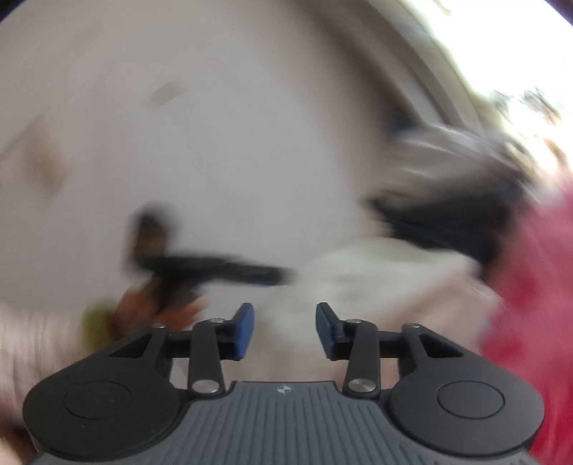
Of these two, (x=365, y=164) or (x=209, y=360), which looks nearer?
(x=209, y=360)

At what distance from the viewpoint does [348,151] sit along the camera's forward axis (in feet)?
3.807

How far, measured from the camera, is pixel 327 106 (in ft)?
3.624

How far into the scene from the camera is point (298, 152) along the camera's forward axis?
1.080 metres

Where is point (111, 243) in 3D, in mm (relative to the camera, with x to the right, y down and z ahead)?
(-629, -14, 834)

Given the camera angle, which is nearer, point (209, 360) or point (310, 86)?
point (209, 360)

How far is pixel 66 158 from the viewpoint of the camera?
2.322ft

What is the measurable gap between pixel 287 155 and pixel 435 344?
1.071 metres

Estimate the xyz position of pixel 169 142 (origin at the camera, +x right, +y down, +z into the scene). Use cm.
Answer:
(-42.3, -38.9, 88.1)

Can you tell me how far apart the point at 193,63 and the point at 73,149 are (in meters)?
0.585

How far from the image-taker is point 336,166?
3.762 feet

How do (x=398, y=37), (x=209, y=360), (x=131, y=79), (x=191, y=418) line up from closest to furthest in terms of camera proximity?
(x=191, y=418) < (x=209, y=360) < (x=131, y=79) < (x=398, y=37)

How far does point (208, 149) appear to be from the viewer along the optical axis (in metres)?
0.944

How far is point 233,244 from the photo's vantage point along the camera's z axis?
3.362 feet

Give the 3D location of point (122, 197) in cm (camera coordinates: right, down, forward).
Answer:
(-58.5, -17.8, 83.5)

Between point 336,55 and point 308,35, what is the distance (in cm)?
18.3

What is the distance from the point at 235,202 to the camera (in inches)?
39.76

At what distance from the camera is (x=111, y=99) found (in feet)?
2.458

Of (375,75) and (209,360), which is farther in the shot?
(375,75)

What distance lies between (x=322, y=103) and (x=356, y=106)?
189mm

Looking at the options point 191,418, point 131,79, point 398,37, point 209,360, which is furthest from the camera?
point 398,37

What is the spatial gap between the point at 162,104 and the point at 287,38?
683 mm

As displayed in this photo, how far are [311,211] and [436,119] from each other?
88.4cm
